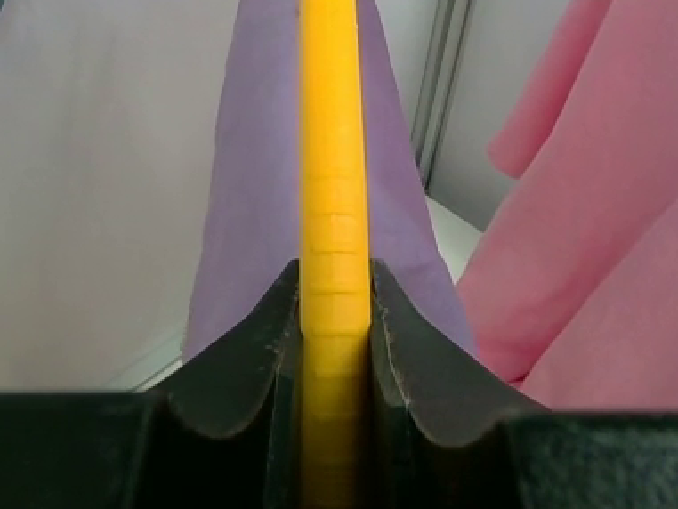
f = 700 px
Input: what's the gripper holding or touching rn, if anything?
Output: It looks to be holding a long yellow rod-like object between its black fingers.
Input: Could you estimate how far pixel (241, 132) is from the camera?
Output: That's 225 millimetres.
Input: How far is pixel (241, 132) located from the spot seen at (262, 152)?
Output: Close to 19 millimetres.
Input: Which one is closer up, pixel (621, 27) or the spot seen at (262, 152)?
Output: The spot seen at (262, 152) is nearer.
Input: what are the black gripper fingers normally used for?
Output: grasping and holding objects
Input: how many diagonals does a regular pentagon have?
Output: A regular pentagon has five diagonals.
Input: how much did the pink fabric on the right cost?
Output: Can't tell, the photo doesn't show what the pink fabric cost.
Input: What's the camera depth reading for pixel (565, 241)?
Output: The depth is 545 millimetres.
